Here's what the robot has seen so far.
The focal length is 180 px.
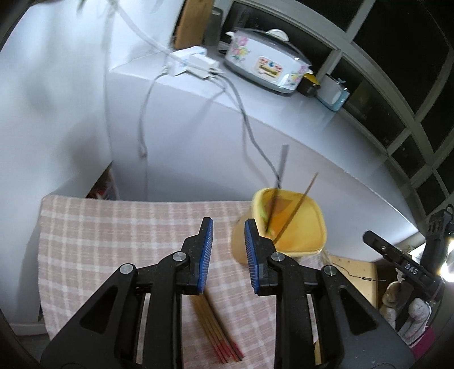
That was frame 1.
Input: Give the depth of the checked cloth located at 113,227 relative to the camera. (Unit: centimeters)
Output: 27.0 cm
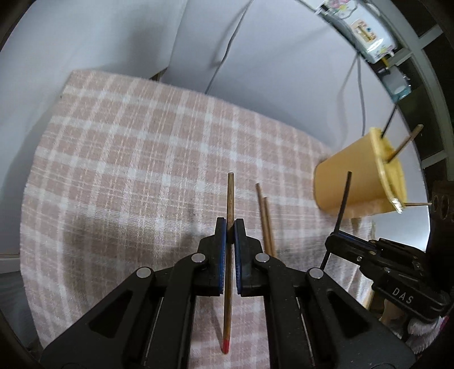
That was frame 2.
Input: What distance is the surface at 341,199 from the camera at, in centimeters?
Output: 24.8 cm
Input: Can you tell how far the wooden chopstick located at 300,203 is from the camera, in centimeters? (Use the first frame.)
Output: 31.5 cm
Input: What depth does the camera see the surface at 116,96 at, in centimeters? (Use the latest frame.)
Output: 19.3 cm
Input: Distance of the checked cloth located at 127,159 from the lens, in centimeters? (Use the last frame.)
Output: 18.3 cm
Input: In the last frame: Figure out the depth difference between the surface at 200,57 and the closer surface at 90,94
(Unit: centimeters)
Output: 19.2 cm
